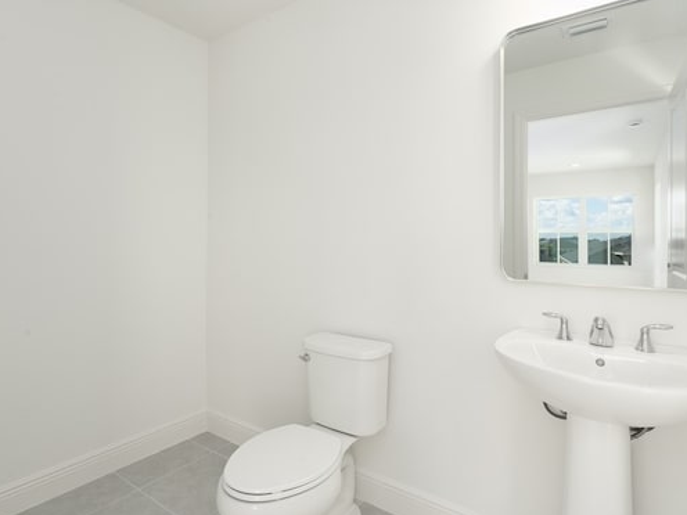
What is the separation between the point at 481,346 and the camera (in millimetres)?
1709

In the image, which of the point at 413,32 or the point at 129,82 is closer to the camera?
the point at 413,32

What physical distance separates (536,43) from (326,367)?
4.88ft

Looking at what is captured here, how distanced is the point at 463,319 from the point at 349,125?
39.5 inches

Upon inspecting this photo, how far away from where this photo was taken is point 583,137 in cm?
156

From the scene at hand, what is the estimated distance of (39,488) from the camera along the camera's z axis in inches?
74.4

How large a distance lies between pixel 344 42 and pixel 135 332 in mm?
1833

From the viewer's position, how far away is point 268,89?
234cm

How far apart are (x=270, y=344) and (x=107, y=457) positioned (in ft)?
3.22

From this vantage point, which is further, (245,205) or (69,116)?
(245,205)

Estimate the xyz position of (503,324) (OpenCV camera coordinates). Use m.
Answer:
(0.59, 0.25, 1.66)

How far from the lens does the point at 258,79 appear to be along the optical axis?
2.38 metres

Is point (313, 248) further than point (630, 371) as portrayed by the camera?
Yes

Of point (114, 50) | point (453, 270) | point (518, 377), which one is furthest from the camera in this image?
point (114, 50)

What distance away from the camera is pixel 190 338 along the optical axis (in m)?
2.60

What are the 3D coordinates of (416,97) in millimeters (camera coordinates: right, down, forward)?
(300, -671, 1829)

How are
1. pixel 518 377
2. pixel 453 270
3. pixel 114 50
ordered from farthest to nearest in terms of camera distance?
pixel 114 50, pixel 453 270, pixel 518 377

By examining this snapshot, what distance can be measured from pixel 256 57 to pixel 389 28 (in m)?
0.85

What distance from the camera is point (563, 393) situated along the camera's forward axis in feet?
3.99

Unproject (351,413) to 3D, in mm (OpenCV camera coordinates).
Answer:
(27, 644, 1817)

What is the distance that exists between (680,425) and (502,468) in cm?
59

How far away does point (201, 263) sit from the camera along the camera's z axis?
2.64 meters

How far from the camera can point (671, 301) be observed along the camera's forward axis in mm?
1395
